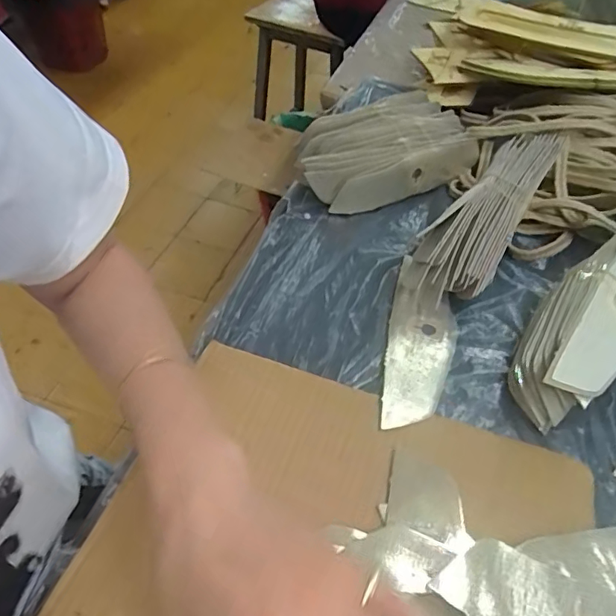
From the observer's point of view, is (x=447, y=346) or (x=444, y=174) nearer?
(x=447, y=346)

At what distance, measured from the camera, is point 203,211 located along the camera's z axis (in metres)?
1.675

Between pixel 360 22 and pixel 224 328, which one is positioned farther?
pixel 360 22

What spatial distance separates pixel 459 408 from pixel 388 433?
0.057m

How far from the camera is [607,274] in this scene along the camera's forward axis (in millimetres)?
378

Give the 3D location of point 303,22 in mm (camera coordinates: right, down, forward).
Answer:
(-10, -729, 1313)

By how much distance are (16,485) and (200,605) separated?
0.106 m

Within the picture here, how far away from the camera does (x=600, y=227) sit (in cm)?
46.5

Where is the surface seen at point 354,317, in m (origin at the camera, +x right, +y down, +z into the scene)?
(0.039, 0.007, 0.430)

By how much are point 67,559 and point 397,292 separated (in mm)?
296

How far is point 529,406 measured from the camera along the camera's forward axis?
1.208 feet

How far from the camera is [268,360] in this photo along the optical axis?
0.400 m

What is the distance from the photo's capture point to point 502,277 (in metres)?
0.465

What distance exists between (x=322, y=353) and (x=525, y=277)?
203 mm

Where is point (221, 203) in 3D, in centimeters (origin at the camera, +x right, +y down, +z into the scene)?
(-26.5, -32.4, 162.7)

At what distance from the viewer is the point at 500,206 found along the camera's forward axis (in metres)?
0.437

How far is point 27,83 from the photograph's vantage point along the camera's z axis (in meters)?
0.271

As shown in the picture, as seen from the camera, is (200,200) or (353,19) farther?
(200,200)

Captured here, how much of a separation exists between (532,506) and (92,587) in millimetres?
265

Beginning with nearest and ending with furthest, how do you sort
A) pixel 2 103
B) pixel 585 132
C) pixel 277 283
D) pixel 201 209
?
pixel 2 103, pixel 277 283, pixel 585 132, pixel 201 209

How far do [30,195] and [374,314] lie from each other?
26.1 centimetres

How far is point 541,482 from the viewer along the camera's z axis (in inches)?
13.39

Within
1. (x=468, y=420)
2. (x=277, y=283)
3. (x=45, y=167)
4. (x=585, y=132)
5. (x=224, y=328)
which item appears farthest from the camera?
(x=585, y=132)
